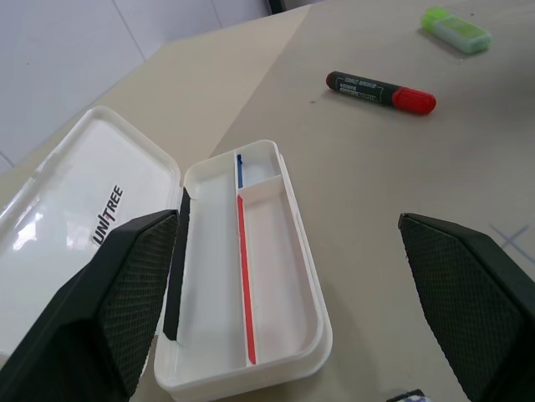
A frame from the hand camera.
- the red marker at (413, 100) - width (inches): 0.7
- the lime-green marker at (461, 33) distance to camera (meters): 0.333
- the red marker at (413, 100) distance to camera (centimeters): 27.0
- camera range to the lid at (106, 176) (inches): 8.7
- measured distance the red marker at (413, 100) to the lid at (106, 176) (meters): 0.242
